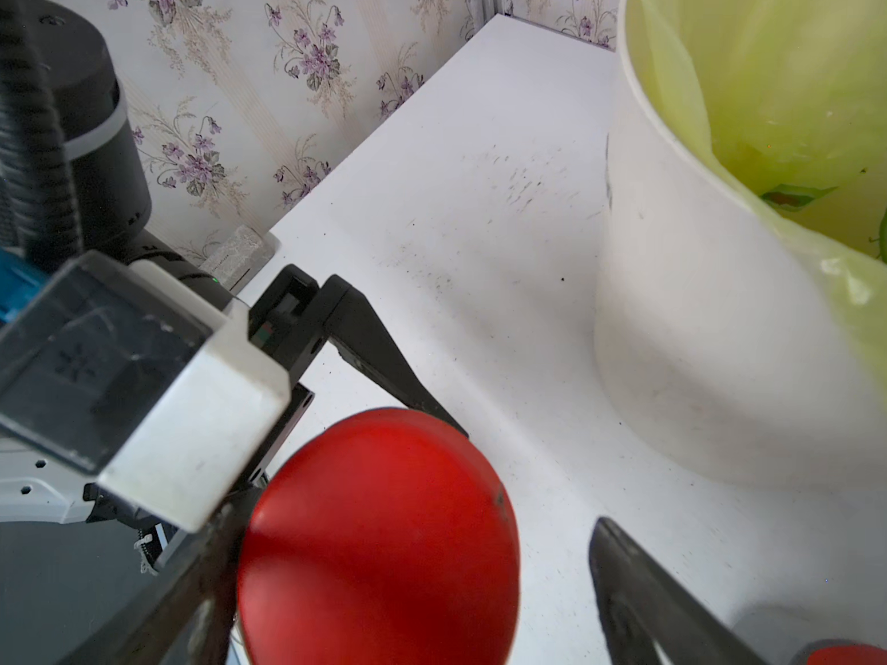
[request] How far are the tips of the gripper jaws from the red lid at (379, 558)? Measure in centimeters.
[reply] About 1.2 cm.
